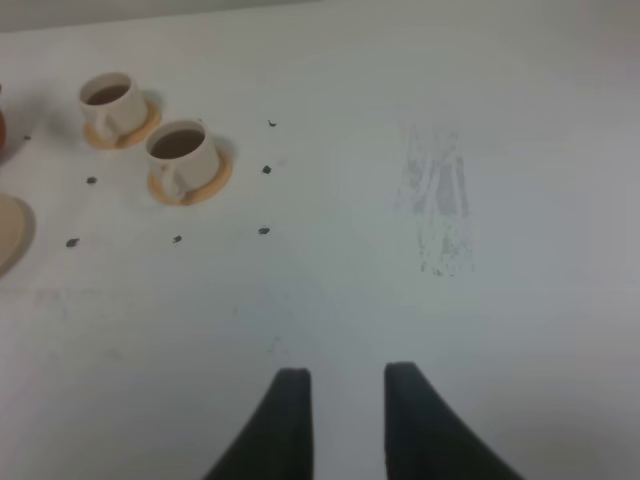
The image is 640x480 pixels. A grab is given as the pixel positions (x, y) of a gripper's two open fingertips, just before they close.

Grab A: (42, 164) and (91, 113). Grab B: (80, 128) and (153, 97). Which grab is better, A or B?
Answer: B

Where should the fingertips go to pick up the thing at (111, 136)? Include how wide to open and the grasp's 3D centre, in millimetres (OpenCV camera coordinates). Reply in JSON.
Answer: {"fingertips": [[77, 131], [157, 98]], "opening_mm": 80, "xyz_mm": [-188, -122, 570]}

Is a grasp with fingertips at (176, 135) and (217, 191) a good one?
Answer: Yes

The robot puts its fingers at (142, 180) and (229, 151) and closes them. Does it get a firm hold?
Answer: Yes

